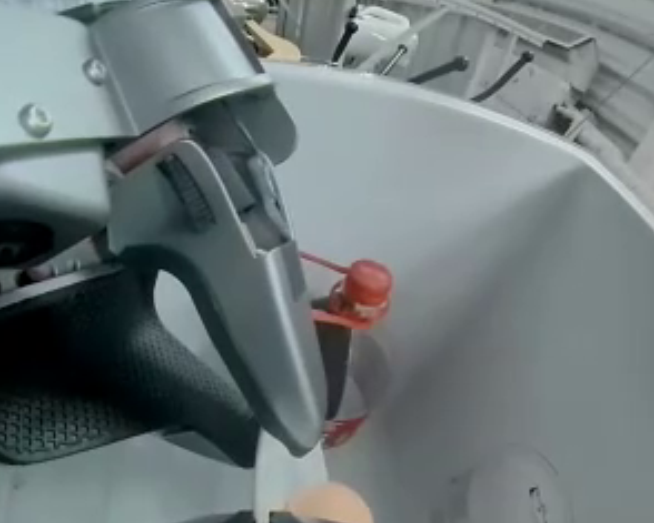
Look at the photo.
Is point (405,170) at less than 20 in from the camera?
Yep.
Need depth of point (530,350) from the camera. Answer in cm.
26 cm.
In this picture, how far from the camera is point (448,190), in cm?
25 cm.
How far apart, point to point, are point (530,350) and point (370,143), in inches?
8 in.
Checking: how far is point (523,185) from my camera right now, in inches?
10 in.
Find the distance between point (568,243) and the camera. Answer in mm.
249 mm.
